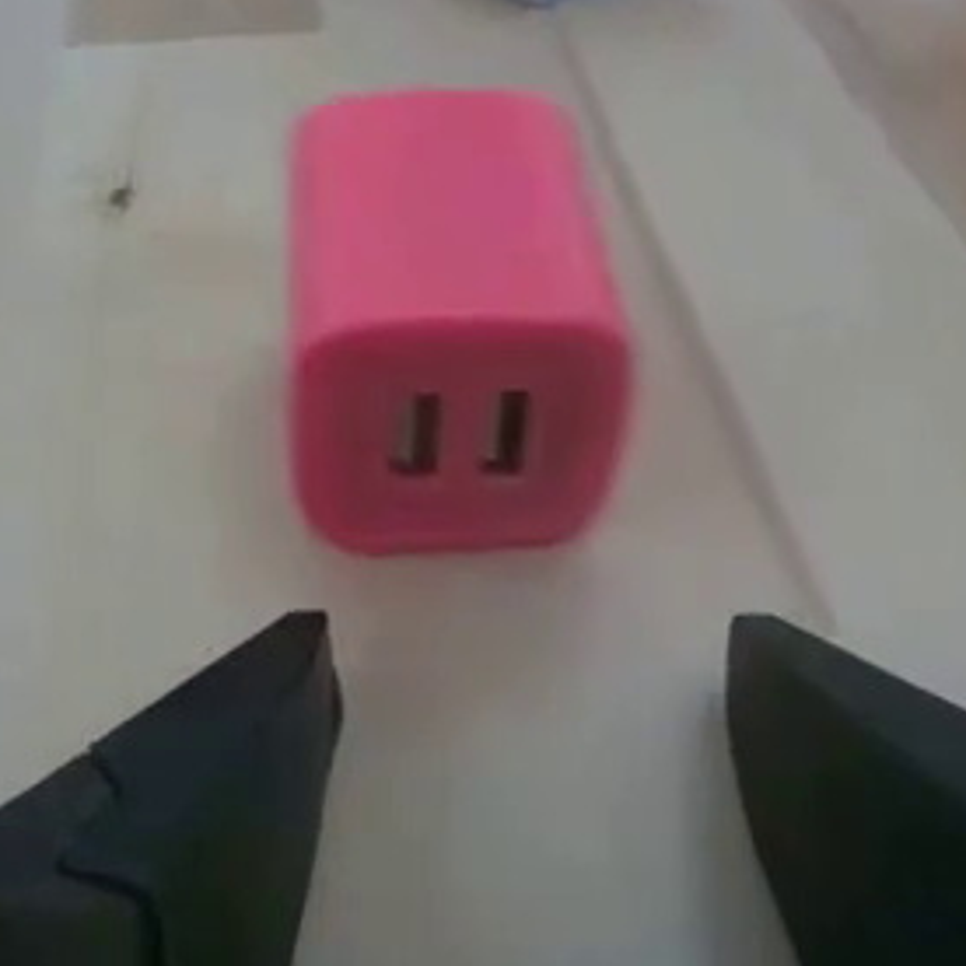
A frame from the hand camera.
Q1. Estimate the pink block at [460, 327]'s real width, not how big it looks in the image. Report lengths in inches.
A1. 1.2 in

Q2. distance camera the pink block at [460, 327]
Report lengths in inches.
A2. 4.2 in

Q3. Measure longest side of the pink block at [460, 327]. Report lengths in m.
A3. 0.050 m

